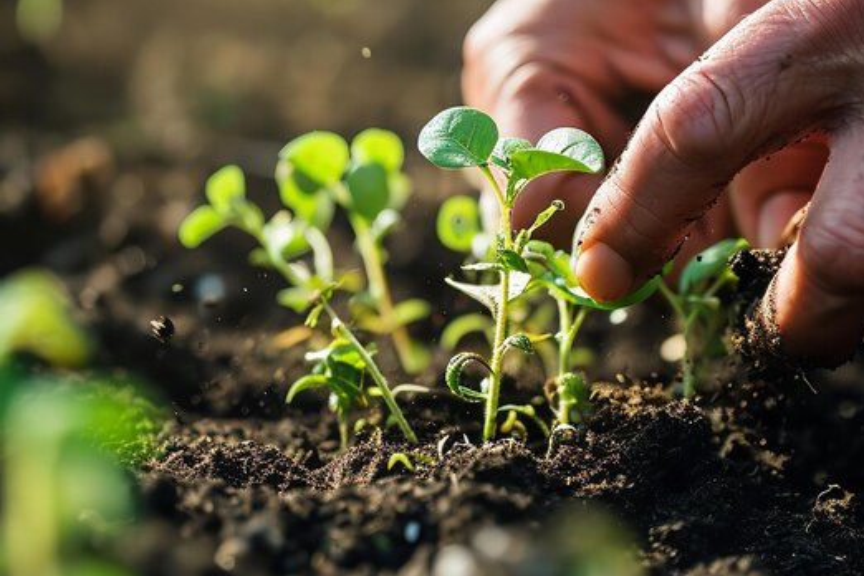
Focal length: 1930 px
**Compute the depth of the tiny sprout near (510, 245) in camera coordinates. No need to be exact.**
~47 cm

**How far is the plant stem near (500, 310) from me, looking through this camera? No need to be exact.**
~48 cm

**In terms of depth, which comes first from the camera: point (497, 462) or point (568, 186)?**
point (497, 462)

